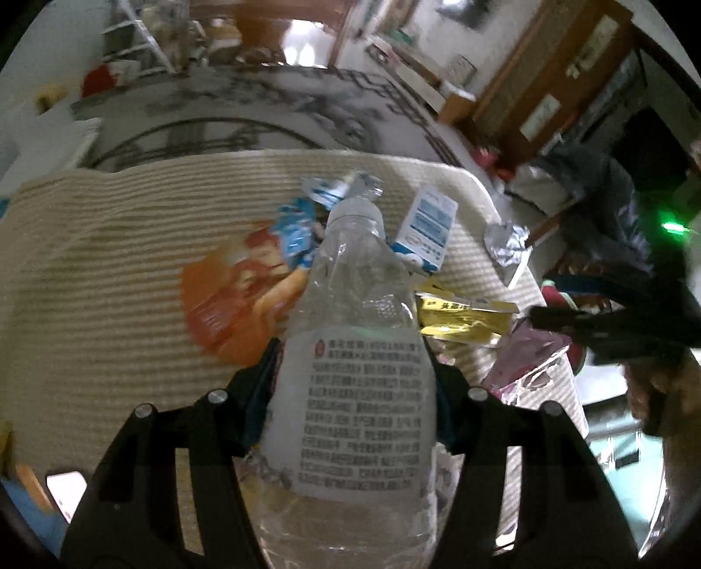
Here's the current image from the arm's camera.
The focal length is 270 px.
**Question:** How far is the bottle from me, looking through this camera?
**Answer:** Approximately 0.092 metres.

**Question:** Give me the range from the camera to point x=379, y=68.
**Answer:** Around 2.603 metres.

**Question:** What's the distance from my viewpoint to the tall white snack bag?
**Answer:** I'd need a view that shows the tall white snack bag, and this one doesn't.

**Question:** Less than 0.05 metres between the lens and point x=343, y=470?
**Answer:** no

